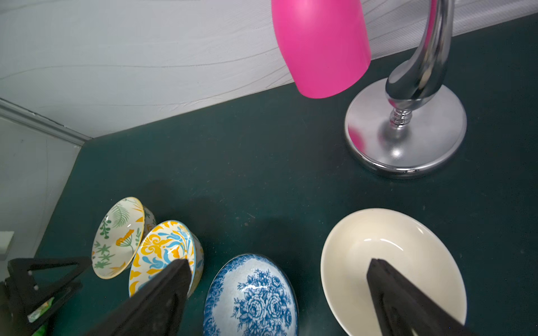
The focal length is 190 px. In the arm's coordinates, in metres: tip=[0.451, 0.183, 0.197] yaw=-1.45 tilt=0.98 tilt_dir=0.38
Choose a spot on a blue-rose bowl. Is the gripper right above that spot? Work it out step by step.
Blue-rose bowl: pixel (251, 303)
Spot straight below the gripper: (321, 271)
Gap right in the image ≈ -0.087 m
Gap up in the image ≈ -0.036 m
Image right, in the arm's axes = (cos(yaw), sin(yaw)) = (cos(-1.45), sin(-1.45)) = (0.121, -0.993)
Image up, in the arm's axes = (-sin(yaw), cos(yaw)) = (0.993, 0.121)
Move = gap right * image right + gap up * image up = -0.087 * (0.121, -0.993) + (-0.036) * (0.993, 0.121) = (-0.046, 0.082) m
New position = tip + move = (0.451, 0.183) + (-0.046, 0.082) = (0.405, 0.265) m
Length of the move = sqrt((-0.046)^2 + 0.082^2) = 0.094 m
Lined up (within 0.02 m)? 0.094 >= 0.02, so no
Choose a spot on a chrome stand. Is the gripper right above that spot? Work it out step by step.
Chrome stand: pixel (400, 147)
Spot straight below the gripper: (321, 271)
Gap right in the image ≈ 0.123 m
Gap up in the image ≈ 0.139 m
Image right, in the arm's axes = (cos(yaw), sin(yaw)) = (cos(-1.45), sin(-1.45)) = (0.121, -0.993)
Image up, in the arm's axes = (-sin(yaw), cos(yaw)) = (0.993, 0.121)
Move = gap right * image right + gap up * image up = 0.123 * (0.121, -0.993) + 0.139 * (0.993, 0.121) = (0.153, -0.105) m
New position = tip + move = (0.451, 0.183) + (0.153, -0.105) = (0.604, 0.078) m
Length of the move = sqrt(0.153^2 + (-0.105)^2) = 0.186 m
Lined up (within 0.02 m)? 0.186 >= 0.02, so no
